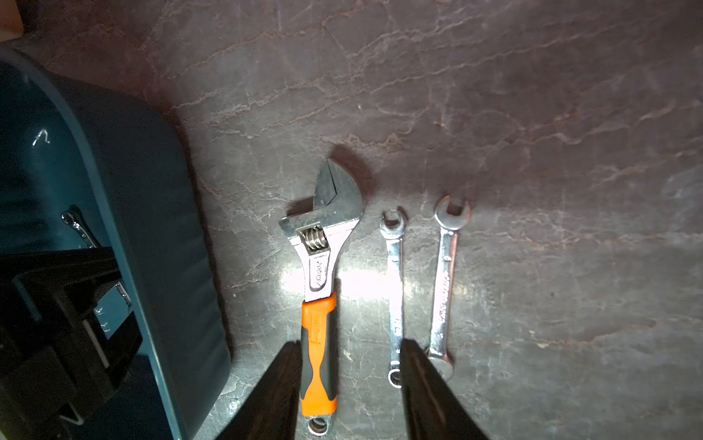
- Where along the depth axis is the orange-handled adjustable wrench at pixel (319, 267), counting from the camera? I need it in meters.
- I'd say 0.162 meters.
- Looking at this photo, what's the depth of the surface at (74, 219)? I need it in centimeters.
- I'd estimate 19.6 centimeters.
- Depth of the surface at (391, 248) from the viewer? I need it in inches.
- I'd say 6.2 inches.
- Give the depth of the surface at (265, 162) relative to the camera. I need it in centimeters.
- It's roughly 16.2 centimeters from the lens.
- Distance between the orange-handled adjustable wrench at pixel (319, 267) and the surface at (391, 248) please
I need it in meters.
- 0.048 meters
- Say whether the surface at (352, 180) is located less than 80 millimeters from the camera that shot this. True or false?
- false
